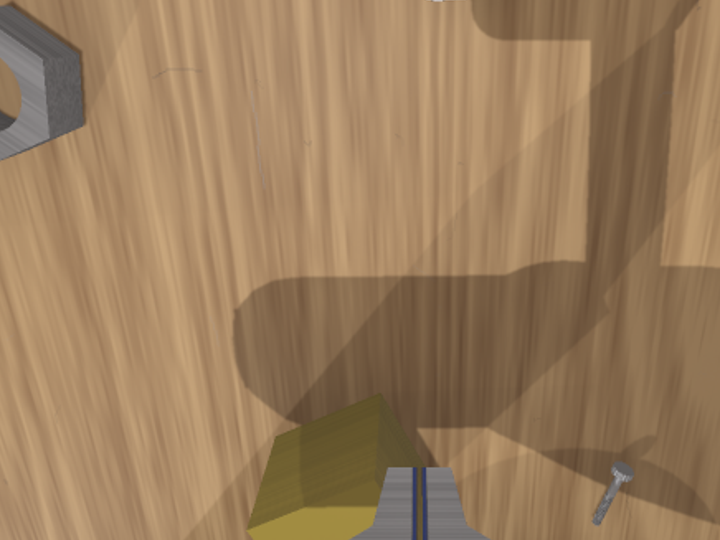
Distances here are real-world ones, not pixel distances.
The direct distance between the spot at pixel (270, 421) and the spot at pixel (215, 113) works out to 10.1 cm.
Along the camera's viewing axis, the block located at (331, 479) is 17.1 cm out.
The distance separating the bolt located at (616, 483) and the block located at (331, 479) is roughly 10.1 cm.
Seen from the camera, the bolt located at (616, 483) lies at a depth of 20.0 cm.
